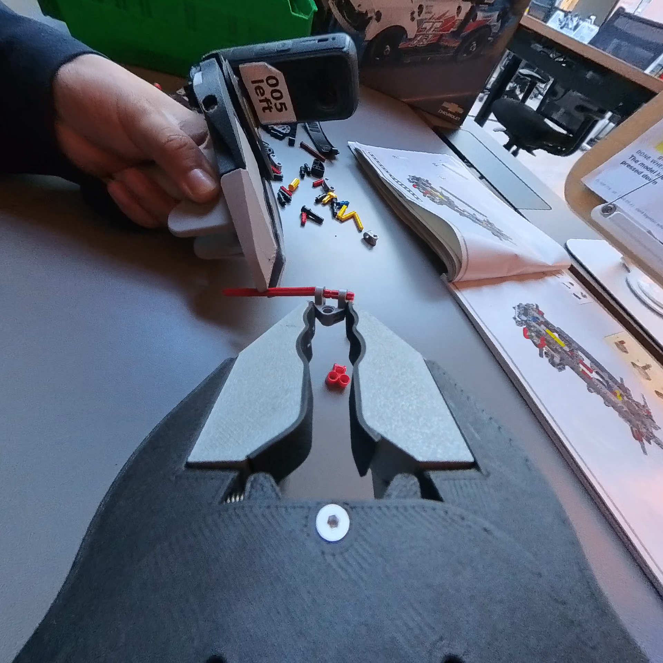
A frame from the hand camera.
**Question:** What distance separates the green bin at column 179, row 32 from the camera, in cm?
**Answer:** Approximately 33.2 cm.

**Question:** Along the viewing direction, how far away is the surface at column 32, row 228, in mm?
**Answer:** Somewhere near 192 mm.

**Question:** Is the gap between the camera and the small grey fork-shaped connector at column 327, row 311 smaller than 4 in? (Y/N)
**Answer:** N

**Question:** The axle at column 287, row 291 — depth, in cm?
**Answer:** About 15.0 cm from the camera.

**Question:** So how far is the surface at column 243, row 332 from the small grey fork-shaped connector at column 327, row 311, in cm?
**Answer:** About 7.8 cm, straight-line.

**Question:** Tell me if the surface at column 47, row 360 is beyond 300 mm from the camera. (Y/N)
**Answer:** N

